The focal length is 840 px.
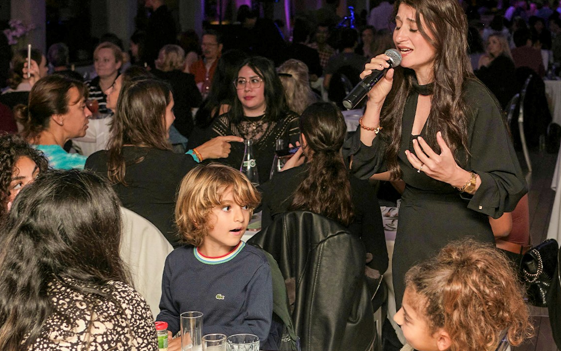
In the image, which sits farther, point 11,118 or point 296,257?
point 11,118

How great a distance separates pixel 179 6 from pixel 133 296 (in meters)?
13.6

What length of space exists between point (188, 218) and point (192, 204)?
0.04m

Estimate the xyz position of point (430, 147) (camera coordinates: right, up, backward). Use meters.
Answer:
(0.42, 0.08, -2.35)

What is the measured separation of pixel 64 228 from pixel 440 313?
96 cm

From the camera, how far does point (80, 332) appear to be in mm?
1456

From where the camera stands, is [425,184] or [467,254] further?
[425,184]

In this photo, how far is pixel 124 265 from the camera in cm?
165

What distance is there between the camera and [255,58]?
4.55 m

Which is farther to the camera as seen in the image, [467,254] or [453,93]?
[453,93]

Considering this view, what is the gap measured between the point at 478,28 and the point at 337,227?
3.39 ft

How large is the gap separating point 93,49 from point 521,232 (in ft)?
32.1

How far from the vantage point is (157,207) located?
3.40 m

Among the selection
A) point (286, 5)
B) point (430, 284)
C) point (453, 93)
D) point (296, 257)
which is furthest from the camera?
point (286, 5)

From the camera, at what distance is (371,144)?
8.39 ft

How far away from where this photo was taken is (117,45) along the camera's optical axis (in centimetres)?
687

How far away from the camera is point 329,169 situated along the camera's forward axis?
3148 mm

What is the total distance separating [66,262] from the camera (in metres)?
1.49

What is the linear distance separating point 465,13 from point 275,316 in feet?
3.59

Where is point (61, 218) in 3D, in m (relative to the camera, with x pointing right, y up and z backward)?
(-0.39, -0.08, -1.49)

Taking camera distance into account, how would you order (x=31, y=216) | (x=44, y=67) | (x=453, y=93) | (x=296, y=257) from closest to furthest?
1. (x=31, y=216)
2. (x=453, y=93)
3. (x=296, y=257)
4. (x=44, y=67)

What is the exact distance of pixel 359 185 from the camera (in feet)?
10.7

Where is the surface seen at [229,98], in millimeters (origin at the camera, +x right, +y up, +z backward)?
(-303, 453, -4960)
